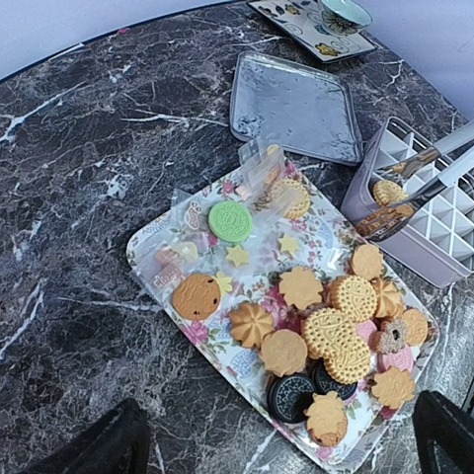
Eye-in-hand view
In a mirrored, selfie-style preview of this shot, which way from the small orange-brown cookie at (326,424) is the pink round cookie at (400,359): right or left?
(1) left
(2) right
(1) left
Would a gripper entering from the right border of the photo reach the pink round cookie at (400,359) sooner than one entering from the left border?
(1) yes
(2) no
(1) yes
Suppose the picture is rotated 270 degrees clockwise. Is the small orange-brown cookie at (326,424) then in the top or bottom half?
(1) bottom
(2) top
(2) top
